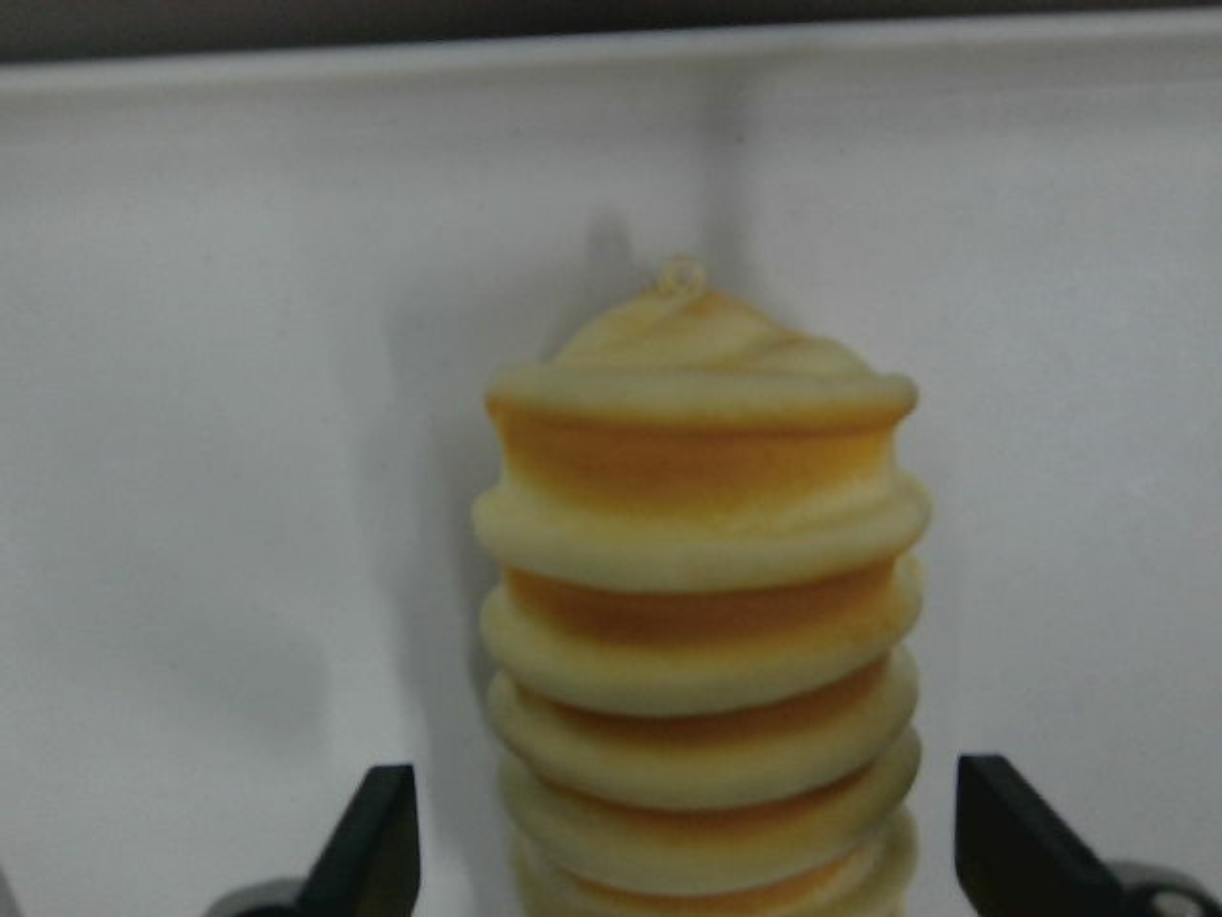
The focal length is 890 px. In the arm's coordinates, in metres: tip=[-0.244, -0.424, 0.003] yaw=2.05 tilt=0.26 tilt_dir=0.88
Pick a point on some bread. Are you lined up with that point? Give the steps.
Bread: at (699, 612)
Spot straight below the gripper: (671, 743)
Gap right in the image: about -0.003 m
Gap up in the image: about 0.055 m
Image right, in the arm's axes = (cos(yaw), sin(yaw)) = (cos(2.05), sin(2.05)) = (-0.461, 0.887)
Image up, in the arm's axes = (-sin(yaw), cos(yaw)) = (-0.887, -0.461)
Move = gap right * image right + gap up * image up = -0.003 * (-0.461, 0.887) + 0.055 * (-0.887, -0.461) = (-0.047, -0.028) m
Goal = tip + move = (-0.244, -0.424) + (-0.047, -0.028) = (-0.291, -0.452) m
Length of the move = sqrt((-0.047)^2 + (-0.028)^2) = 0.055 m
Lined up (within 0.02 m)? 0.055 >= 0.02, so no
